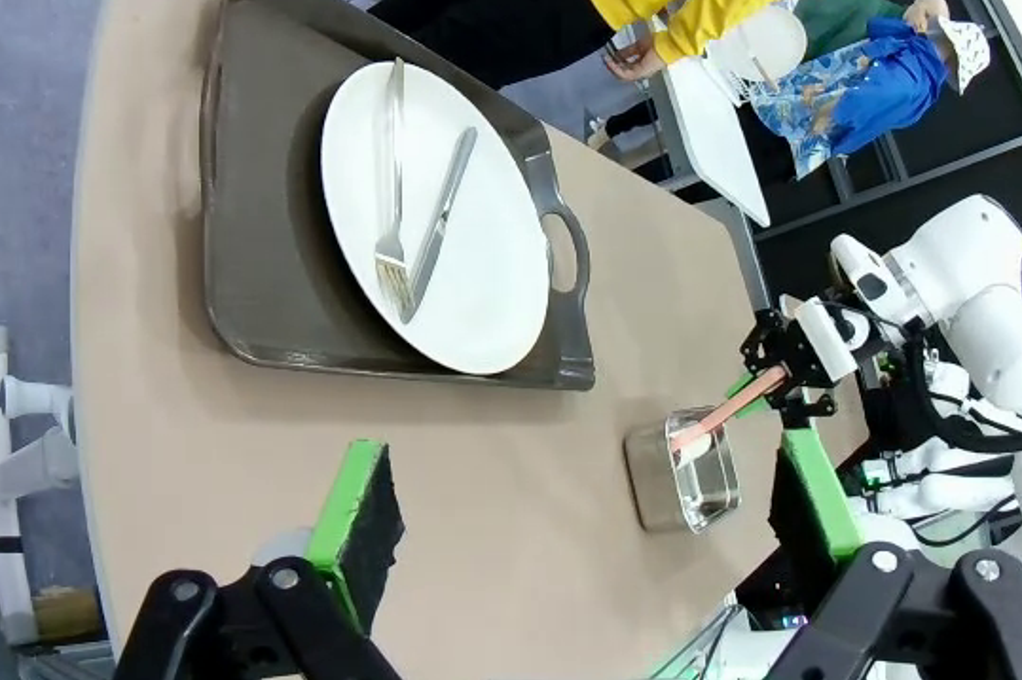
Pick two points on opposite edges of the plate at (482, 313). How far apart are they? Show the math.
Actual span ≈ 25.0 cm
Edge pixels: (360, 71), (509, 367)
Span in pixels = sqrt((509 - 360)^2 + (367 - 71)^2) = 331 px
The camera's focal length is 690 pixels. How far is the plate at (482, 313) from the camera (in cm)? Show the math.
Distance = focal length * actual span / span in pixels = 690 * 25.0 / 331 = 52.1 cm
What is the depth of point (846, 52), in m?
2.031
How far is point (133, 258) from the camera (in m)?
0.307
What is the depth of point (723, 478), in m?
0.784
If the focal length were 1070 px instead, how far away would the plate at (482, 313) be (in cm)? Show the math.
Distance = focal length * actual span / span in pixels = 1070 * 25.0 / 331 = 80.8 cm
